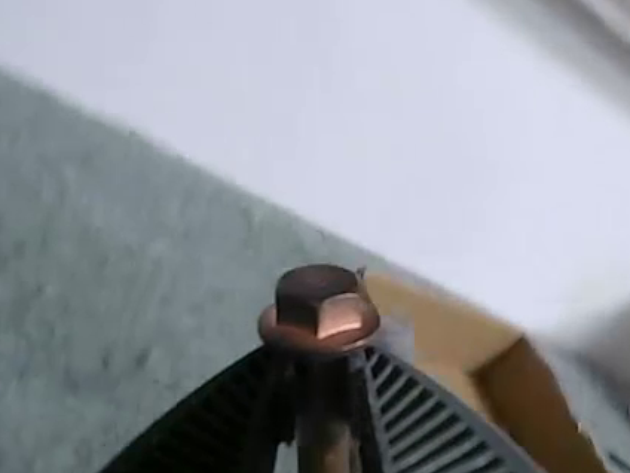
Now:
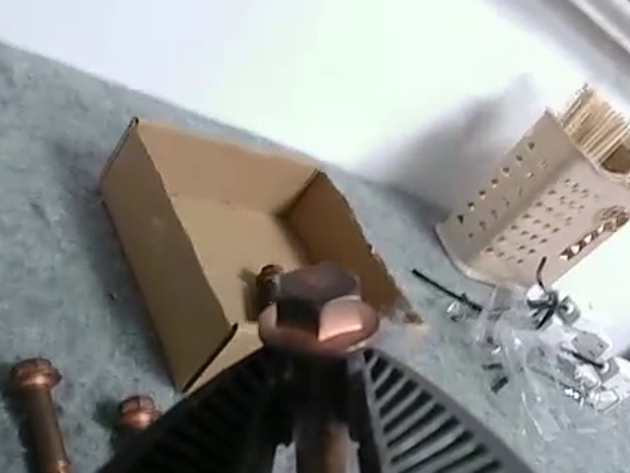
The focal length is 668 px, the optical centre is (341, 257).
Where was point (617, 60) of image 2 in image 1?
out of view
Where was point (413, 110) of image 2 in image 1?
[615, 283]
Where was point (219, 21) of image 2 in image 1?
[434, 185]
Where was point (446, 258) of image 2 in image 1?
out of view
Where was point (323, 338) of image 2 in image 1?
moved
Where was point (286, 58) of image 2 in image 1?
[492, 222]
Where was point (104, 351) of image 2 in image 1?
out of view
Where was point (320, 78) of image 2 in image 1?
[522, 243]
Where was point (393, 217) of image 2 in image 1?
[585, 392]
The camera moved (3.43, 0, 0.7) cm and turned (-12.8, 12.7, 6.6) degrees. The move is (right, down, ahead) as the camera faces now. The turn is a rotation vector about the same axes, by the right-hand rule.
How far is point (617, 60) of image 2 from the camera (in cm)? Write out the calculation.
Match in image 1: out of view, so can't triangulate
Estimated depth ~ 68.4 cm
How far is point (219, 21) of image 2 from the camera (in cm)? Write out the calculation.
Match in image 1: (434, 185)
Lens distortion: small
Corrected for the turn = (434, 185) rotated by (12.8, -12.7, -6.6) degrees = (268, 26)
Parallax in x = 268 - 219 = 49 px
Pixels from centre = 268 - 341 = -73 px
Depth = (focal length * move right - pixels from centre * move ahead) / parallax = (668 * 3.43 - (-73) * 0.7) / 49 = (2291.24 - (-51.1)) / 49 = 2342.34 / 49 = 47.8 cm
